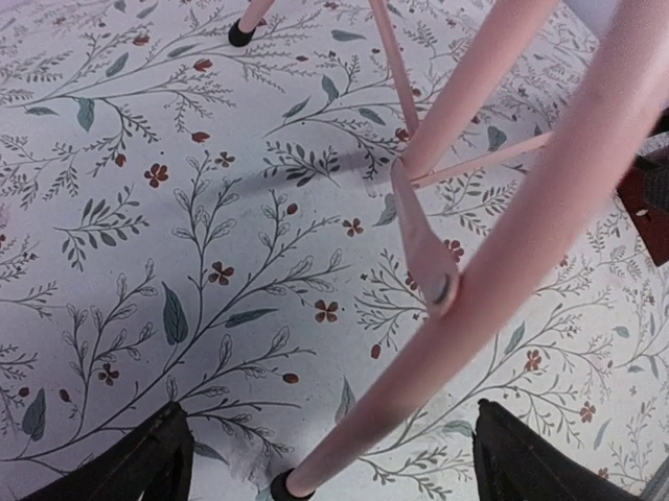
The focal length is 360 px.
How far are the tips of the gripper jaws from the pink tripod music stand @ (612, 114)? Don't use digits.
ten centimetres
